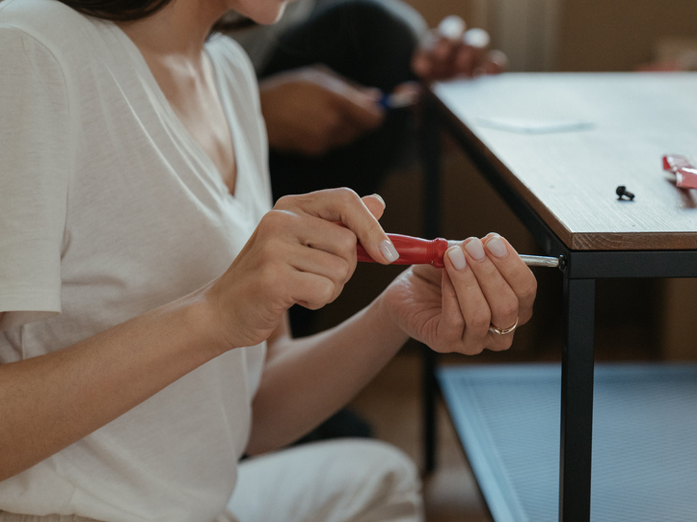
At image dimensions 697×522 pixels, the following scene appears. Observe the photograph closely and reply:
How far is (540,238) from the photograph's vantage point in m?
0.66

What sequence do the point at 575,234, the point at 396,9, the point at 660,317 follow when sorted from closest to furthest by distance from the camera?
the point at 575,234
the point at 396,9
the point at 660,317

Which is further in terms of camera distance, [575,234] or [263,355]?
[263,355]

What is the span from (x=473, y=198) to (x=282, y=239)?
1283 millimetres

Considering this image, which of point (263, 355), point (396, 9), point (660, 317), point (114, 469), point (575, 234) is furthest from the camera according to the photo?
point (660, 317)

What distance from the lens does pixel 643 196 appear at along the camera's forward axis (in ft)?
2.16

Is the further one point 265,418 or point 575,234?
point 265,418

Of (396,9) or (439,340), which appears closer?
(439,340)

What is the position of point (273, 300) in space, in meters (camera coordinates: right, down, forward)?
(-0.04, 0.02, 0.54)

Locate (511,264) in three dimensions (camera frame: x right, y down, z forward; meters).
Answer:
(0.10, 0.00, 0.59)

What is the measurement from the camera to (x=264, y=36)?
5.23 ft

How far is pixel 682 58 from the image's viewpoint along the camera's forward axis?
1709mm

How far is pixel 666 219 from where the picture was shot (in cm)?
60

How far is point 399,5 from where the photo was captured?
153cm

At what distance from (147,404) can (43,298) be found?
0.17 meters

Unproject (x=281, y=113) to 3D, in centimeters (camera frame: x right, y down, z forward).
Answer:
(-10, -21, 136)

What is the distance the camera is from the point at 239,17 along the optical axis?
975 mm

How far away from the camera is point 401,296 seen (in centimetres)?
73

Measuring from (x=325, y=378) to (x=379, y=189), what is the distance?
878mm

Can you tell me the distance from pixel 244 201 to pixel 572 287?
305 mm

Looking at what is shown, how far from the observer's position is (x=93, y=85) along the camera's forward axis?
0.64 m

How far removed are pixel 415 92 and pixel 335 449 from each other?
1.85 feet

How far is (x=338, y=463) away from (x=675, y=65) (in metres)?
0.98
